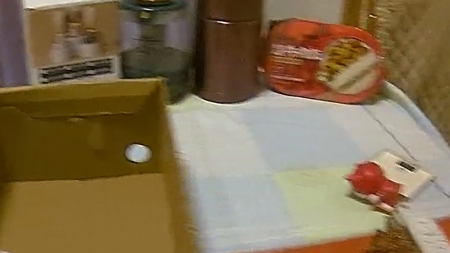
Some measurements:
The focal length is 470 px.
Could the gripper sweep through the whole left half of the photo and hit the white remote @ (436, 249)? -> no
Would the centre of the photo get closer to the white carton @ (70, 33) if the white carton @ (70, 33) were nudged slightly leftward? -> no
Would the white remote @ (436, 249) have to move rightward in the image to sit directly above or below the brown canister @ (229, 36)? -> no
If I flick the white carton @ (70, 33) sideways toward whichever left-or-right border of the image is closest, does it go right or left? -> left
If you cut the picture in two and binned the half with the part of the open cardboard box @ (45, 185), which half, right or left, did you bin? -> left
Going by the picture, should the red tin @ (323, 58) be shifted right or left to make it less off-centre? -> left
